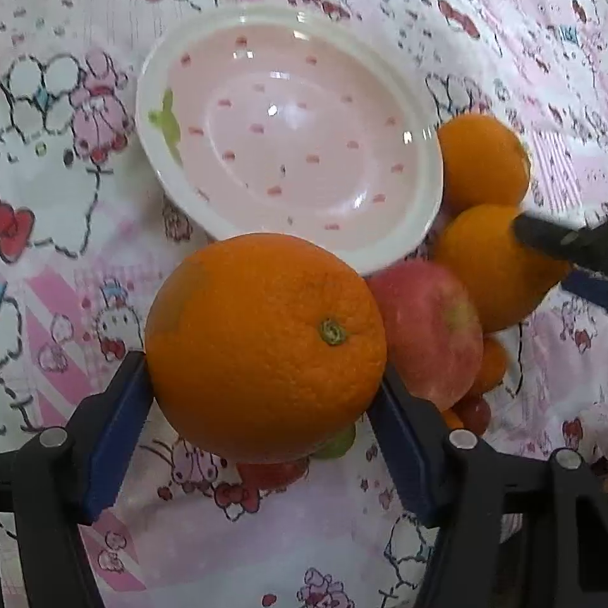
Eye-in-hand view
Q1. If the arm swaps the places of the smooth round orange at column 263, row 334 and the apple at column 428, row 313, which way does the smooth round orange at column 263, row 334 travel in the image, right or left?
A1. right

Q2. If you number the objects in this photo along a horizontal line so that the smooth round orange at column 263, row 334 gets a larger number than the apple at column 428, row 313, do you start counting from the right or left?
A2. right

